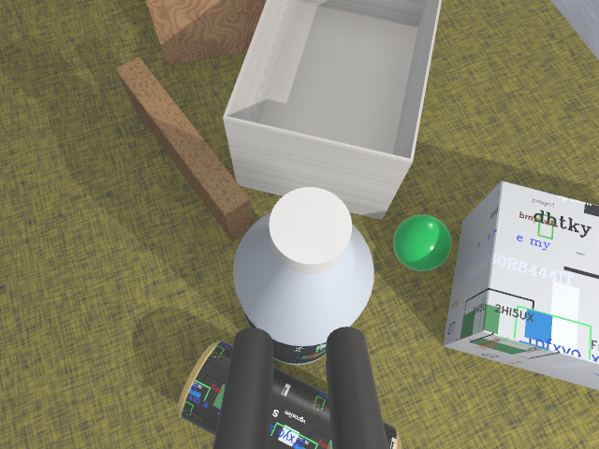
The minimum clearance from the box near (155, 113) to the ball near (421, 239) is 108 mm.
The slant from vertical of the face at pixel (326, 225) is 90 degrees.
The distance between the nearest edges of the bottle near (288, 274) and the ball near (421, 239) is 53 mm.
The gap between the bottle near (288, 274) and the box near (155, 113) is 44 mm.
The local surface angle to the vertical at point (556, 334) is 90 degrees.
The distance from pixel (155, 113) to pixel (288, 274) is 214 mm.
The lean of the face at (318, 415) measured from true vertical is 64 degrees.
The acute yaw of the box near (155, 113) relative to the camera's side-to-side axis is 53 degrees.
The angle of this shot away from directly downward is 22 degrees.
